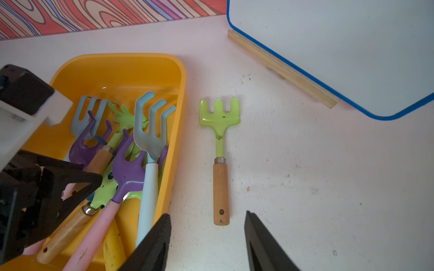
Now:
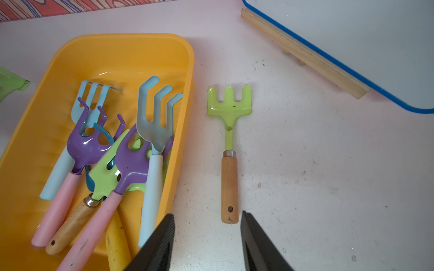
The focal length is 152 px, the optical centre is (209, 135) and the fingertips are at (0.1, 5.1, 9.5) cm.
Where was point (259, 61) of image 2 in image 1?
[245, 75]
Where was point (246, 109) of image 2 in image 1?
[235, 119]
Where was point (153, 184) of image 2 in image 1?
[149, 191]
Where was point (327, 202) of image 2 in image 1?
[309, 202]
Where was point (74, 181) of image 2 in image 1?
[73, 190]
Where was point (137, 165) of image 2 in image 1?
[134, 174]
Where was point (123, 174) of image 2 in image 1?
[120, 183]
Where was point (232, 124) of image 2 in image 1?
[222, 133]
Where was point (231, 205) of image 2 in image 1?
[222, 208]
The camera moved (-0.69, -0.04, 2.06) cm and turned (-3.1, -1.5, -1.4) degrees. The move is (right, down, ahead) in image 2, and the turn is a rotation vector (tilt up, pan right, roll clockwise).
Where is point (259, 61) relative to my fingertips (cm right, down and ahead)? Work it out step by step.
Same point in image 1: (245, 75)
Lens distortion: small
Without the rotation = (245, 75) rotated by (3.1, 1.5, 1.4) degrees = (252, 66)
Parallax in x = 252 − 259 = -7 px, too small to triangulate
Depth by eye ≈ 27.6 cm
Right of the camera ≈ 9.0 cm
Down from the camera ≈ -12.5 cm
Offset = (right, down, depth) − fingertips = (9.0, -12.5, 27.6) − (0.1, 5.1, 9.5) = (8.9, -17.6, 18.1) cm
If I closed now, would that point be between the fingertips? no
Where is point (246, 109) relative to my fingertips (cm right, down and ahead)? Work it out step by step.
Same point in image 1: (235, 119)
Lens distortion: small
Without the rotation = (235, 119) rotated by (3.1, 1.5, 1.4) degrees = (240, 111)
Parallax in x = 240 − 246 = -6 px, too small to triangulate
Depth by eye ≈ 24.3 cm
Right of the camera ≈ 5.9 cm
Down from the camera ≈ -3.8 cm
Offset = (right, down, depth) − fingertips = (5.9, -3.8, 24.3) − (0.1, 5.1, 9.5) = (5.8, -8.9, 14.8) cm
If I closed now, would that point be between the fingertips? no
